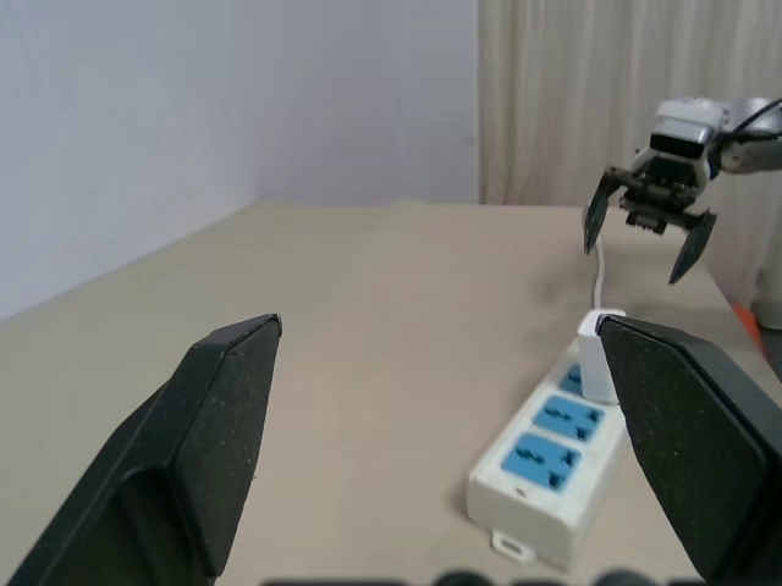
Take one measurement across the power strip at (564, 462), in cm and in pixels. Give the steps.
True size ≈ 10.8 cm
Edge pixels: (497, 548), (610, 404)
Size in the image = √((610 - 497)² + (548 - 404)²) = 183 px
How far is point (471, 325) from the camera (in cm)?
47.6
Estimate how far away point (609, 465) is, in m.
0.261
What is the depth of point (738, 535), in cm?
6.2
